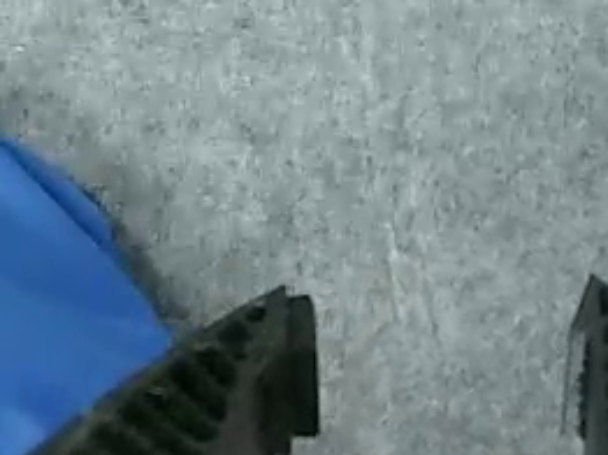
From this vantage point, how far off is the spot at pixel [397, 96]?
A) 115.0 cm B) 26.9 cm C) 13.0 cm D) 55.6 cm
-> B)
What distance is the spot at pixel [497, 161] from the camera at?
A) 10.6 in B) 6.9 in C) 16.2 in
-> A)
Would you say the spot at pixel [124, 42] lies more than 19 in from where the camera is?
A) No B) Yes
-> A)
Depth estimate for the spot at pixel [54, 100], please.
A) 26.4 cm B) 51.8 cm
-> A)
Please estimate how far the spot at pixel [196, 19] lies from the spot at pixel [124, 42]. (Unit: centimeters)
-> 1.9 cm
